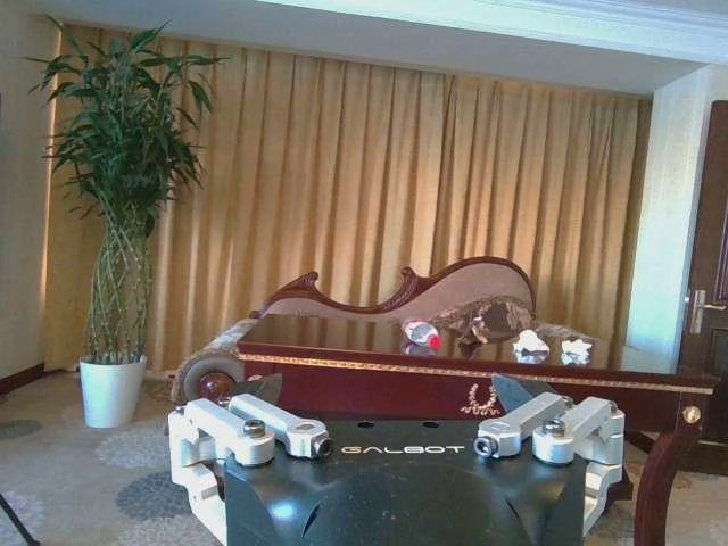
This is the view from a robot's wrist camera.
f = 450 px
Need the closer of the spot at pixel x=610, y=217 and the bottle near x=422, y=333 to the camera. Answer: The bottle near x=422, y=333.
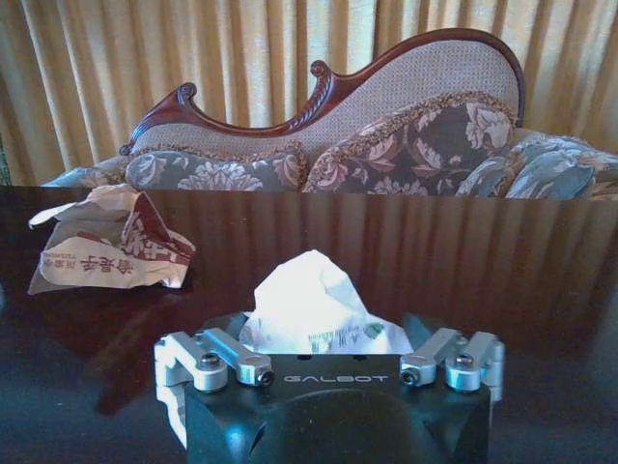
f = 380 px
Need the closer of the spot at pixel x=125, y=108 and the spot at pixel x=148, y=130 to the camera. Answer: The spot at pixel x=148, y=130.
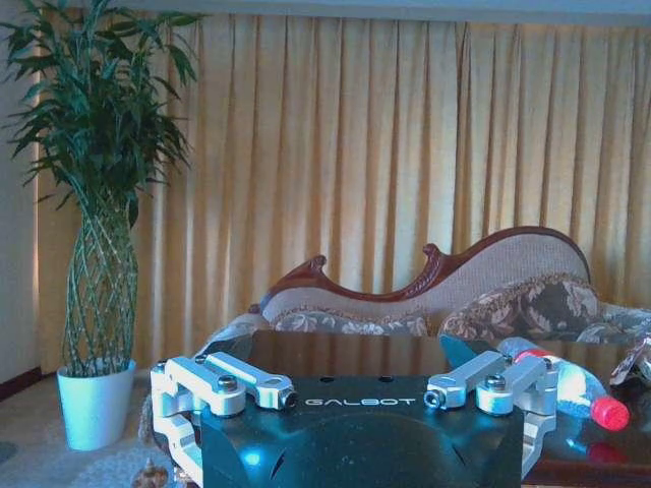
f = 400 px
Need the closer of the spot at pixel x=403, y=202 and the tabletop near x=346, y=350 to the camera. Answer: The tabletop near x=346, y=350.
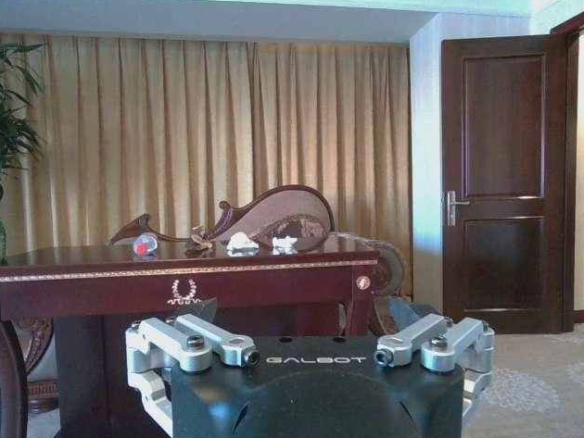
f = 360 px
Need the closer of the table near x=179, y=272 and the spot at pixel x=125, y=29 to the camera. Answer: The table near x=179, y=272.
